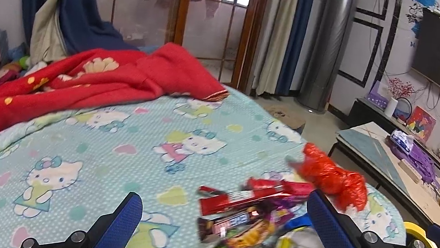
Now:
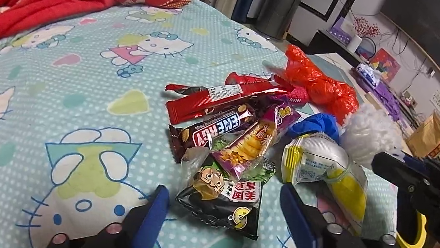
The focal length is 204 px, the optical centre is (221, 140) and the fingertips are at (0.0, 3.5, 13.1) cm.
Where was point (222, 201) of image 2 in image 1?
out of view
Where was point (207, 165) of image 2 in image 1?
[219, 247]
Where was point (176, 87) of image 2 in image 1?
[207, 189]
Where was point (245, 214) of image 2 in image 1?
out of view
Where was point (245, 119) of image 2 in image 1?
[252, 217]
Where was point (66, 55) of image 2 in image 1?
[125, 144]
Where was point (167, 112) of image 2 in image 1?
[199, 206]
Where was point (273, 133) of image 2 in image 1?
[270, 228]
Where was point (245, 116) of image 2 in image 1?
[253, 214]
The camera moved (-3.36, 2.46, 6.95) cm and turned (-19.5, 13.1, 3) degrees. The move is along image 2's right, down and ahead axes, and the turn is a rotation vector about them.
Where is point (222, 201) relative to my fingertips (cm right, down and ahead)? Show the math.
Match in image 1: out of view, so can't triangulate
Depth by eye ≈ 11.3 cm
Right of the camera = (x - centre x) * depth / focal length = (222 - 221) * 11.3 / 204 = 0.1 cm
Down from the camera = (y - centre y) * depth / focal length = (201 - 140) * 11.3 / 204 = 3.4 cm
Offset = (right, down, depth) - fingertips = (0.1, 3.4, 11.3) - (0.0, 3.5, 13.1) = (0.1, -0.1, -1.8) cm
Would the fingertips close on that exact spot? yes
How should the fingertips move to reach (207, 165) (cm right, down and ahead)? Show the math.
Match in image 1: (219, 247)
Lens distortion: noticeable, but triangulation still works here
With the camera's turn undone = (219, 247) rotated by (19.5, -13.1, -3) degrees = (177, 172)
Shift in x = 177 - 207 = -30 px
Pixels from centre = 177 - 221 = -44 px
Depth = (focal length * move right - pixels from centre * move ahead) / shift = (204 * (-3.36) - (-44) * 6.95) / (-30) = (-685.44 - (-305.8)) / (-30) = -379.64 / (-30) = 12.7 cm
Right of the camera = (x - centre x) * depth / focal length = (207 - 221) * 12.7 / 204 = -0.9 cm
Down from the camera = (y - centre y) * depth / focal length = (165 - 140) * 12.7 / 204 = 1.6 cm
Offset = (right, down, depth) - fingertips = (-0.9, 1.6, 12.7) - (0.0, 3.5, 13.1) = (-0.9, -1.9, -0.4) cm
Would the fingertips close on that exact spot? no
